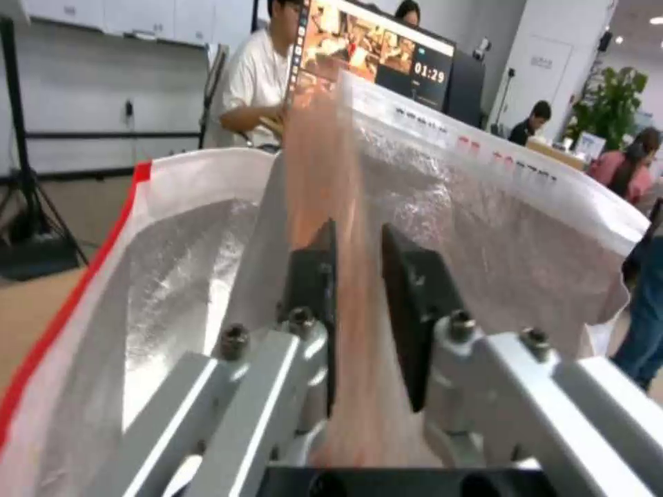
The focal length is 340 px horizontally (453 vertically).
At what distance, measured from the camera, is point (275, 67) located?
1.863 metres

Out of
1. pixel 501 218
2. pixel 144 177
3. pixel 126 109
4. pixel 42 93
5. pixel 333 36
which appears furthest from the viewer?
pixel 126 109

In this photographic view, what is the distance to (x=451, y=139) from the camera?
0.893 feet

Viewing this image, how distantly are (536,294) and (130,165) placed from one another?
292.3cm

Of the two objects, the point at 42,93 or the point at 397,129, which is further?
the point at 42,93

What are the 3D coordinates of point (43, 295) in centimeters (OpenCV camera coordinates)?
(-42.7, 5.0, 49.1)

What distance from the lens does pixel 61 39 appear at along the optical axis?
204.7 cm

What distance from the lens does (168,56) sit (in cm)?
256.4

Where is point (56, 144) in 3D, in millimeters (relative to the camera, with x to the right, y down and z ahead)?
(-1813, -523, 2193)

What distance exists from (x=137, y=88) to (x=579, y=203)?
114.21 inches

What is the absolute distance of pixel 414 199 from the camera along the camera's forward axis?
273 millimetres

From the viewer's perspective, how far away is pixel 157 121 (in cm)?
267.0

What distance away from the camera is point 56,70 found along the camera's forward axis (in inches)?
81.88

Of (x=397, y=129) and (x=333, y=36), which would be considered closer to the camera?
(x=397, y=129)

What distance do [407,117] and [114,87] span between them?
2.738m

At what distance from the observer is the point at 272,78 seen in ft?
6.074

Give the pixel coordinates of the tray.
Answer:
(331, 172)

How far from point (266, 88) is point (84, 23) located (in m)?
1.183
